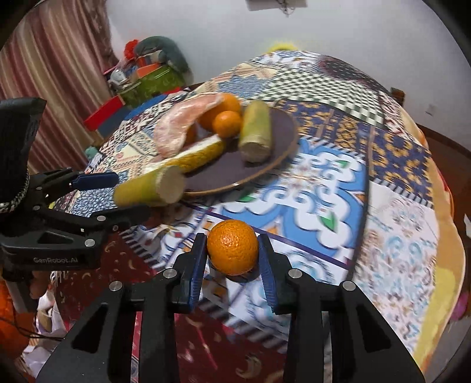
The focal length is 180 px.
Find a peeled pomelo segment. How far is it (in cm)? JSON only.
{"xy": [170, 129], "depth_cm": 19.4}
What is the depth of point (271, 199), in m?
0.157
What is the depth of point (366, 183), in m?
0.145
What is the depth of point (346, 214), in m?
0.129
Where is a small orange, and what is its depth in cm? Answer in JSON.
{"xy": [232, 244], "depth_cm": 10.2}
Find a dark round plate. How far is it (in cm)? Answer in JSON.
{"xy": [228, 172], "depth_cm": 19.6}
